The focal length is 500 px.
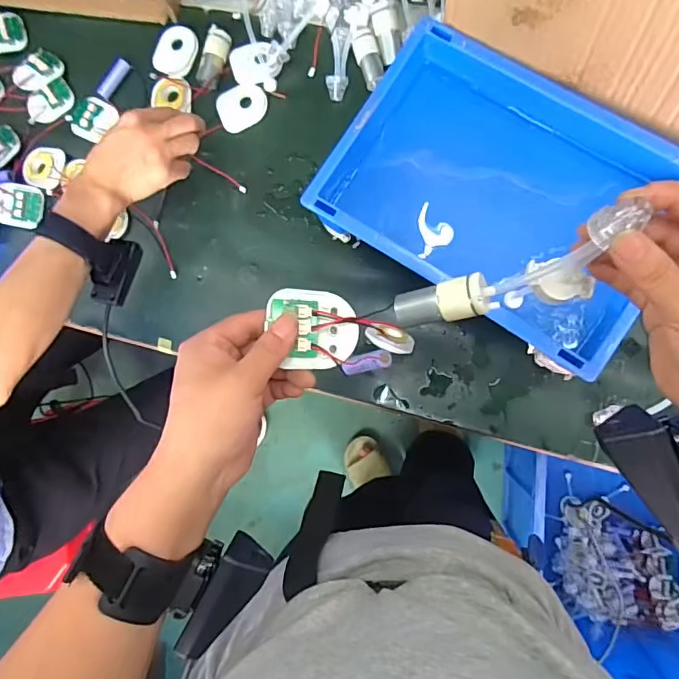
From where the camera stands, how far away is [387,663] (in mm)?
212

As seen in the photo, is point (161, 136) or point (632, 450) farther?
point (161, 136)

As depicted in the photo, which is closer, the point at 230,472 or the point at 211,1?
the point at 230,472

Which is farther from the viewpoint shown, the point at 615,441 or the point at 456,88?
the point at 456,88

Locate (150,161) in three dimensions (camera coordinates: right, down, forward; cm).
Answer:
(-18.7, -17.6, 49.8)

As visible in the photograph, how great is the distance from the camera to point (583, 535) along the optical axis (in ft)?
3.828

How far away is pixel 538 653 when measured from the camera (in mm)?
267

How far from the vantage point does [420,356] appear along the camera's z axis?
0.533 metres

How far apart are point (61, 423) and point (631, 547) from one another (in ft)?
3.945

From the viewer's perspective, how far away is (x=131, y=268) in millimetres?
535

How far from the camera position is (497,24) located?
17.80 inches

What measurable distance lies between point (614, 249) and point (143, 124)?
44.3cm

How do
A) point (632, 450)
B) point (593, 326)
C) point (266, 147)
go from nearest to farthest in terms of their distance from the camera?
point (632, 450) < point (593, 326) < point (266, 147)

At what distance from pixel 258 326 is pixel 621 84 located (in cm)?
38.8

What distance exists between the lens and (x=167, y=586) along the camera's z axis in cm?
27.8

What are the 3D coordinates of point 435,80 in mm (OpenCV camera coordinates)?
(101, -272, 528)

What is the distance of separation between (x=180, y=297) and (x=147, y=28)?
1.088ft

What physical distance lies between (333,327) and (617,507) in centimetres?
113.0

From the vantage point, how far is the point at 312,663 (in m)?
0.223

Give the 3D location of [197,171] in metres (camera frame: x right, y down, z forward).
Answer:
(-0.165, -0.195, 0.587)

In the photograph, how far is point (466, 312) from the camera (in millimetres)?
318

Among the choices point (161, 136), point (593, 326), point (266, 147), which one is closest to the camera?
point (593, 326)

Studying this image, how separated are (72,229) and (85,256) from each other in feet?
0.091
